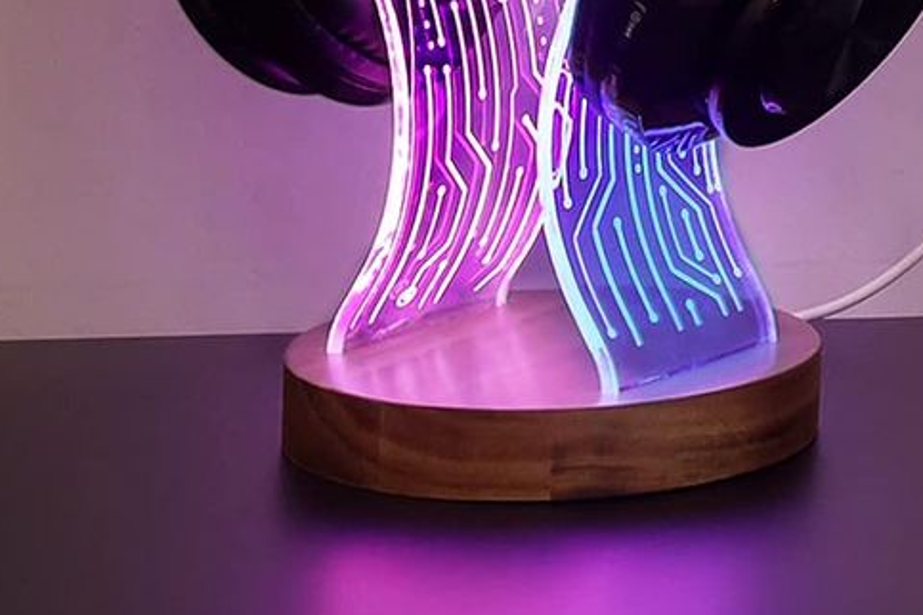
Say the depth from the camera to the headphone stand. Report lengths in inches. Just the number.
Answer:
30.4
